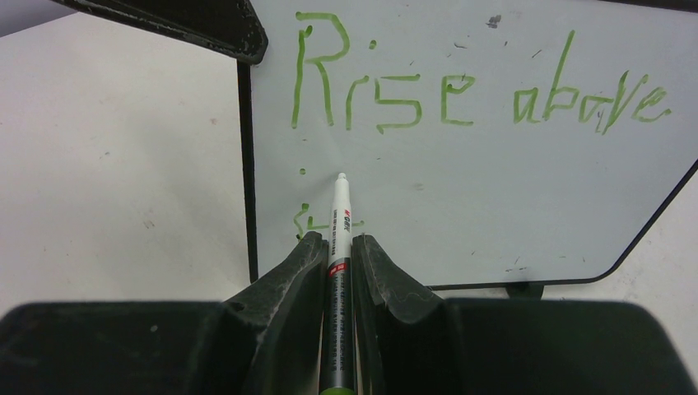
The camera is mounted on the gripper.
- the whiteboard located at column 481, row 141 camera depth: 8.0 inches
